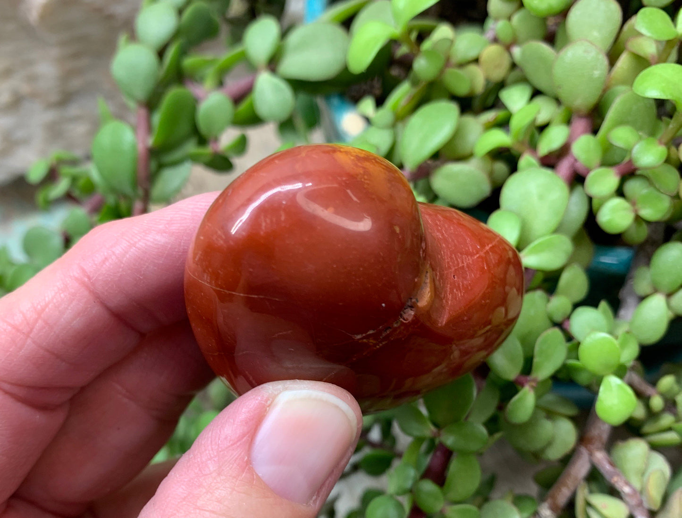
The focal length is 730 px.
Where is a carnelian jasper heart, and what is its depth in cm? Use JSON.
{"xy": [346, 280], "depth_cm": 12.7}
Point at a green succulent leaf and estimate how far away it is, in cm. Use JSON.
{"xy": [535, 202], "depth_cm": 16.0}
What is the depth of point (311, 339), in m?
0.134
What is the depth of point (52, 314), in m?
0.178
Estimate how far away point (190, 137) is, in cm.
21.5
